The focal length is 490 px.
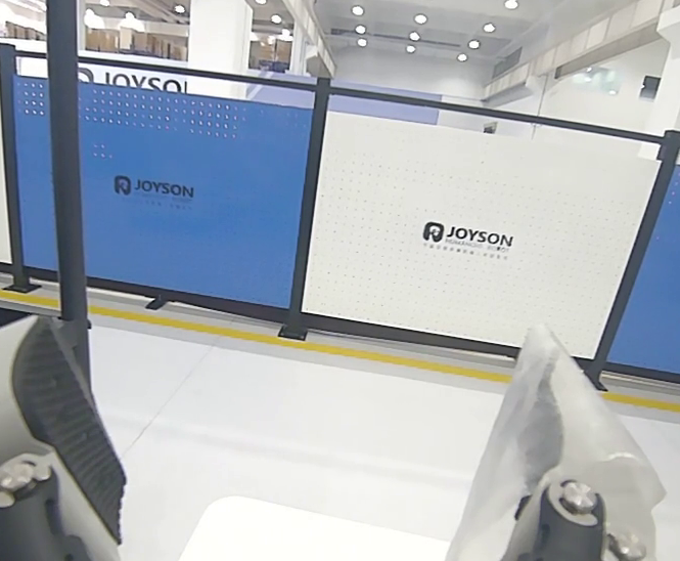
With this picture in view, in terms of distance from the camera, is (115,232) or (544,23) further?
(544,23)

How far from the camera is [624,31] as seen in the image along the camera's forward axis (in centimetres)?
589.9

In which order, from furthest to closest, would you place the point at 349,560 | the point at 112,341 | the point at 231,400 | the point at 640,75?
the point at 640,75, the point at 112,341, the point at 231,400, the point at 349,560

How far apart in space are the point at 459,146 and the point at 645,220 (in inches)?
34.03

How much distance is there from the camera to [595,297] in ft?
7.574

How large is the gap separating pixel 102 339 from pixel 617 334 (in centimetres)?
235.0

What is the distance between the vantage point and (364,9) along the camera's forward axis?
685.6cm

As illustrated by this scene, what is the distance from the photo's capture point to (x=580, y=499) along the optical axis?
0.087 meters

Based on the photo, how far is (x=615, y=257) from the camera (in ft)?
7.405

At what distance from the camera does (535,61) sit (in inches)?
264.56

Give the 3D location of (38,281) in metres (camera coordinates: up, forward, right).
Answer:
(0.007, 2.445, -1.583)

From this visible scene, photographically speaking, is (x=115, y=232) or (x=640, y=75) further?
(x=640, y=75)

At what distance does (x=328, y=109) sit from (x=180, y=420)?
140.2 centimetres

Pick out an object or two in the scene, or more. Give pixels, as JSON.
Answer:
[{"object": "clear bag", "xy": [556, 427]}]

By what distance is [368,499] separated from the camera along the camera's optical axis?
4.436ft

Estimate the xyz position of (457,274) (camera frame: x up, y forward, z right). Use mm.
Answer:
(22, 2314, 540)

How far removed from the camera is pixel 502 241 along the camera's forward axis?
7.421 ft

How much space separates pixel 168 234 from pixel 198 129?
50.7 cm
